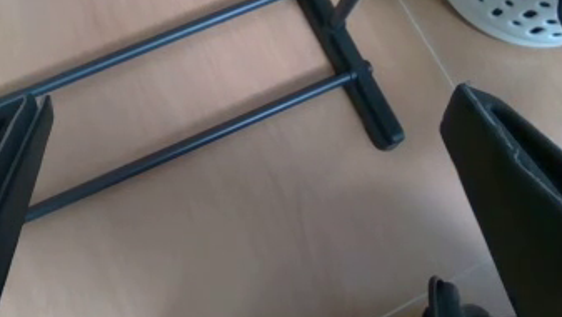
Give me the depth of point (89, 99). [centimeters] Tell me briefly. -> The camera is separated from point (89, 99) by 76.6 cm.
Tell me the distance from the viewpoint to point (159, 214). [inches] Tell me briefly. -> In camera coordinates, point (159, 214) has a depth of 29.5 in.
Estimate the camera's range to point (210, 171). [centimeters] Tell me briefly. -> The distance from the camera to point (210, 171) is 77.6 cm.
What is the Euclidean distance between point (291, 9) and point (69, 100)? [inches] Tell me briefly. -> Point (69, 100) lies at a distance from point (291, 9) of about 14.4 in.
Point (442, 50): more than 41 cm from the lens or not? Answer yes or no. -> yes
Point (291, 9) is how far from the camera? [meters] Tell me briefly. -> From where the picture was taken, point (291, 9) is about 0.855 m away.
